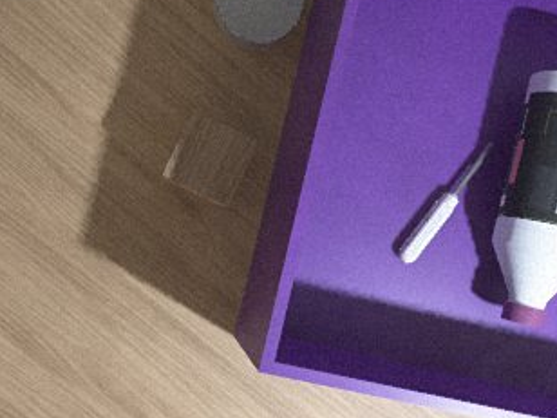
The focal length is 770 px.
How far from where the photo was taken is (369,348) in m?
0.580

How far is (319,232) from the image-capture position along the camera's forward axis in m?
0.572

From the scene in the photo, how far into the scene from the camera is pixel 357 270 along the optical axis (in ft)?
1.896

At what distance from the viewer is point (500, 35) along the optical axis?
1.956ft

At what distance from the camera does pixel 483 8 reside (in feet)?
1.947

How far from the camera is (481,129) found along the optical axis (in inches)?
23.40

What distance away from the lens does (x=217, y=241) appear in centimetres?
56.2

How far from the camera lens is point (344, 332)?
22.70 inches
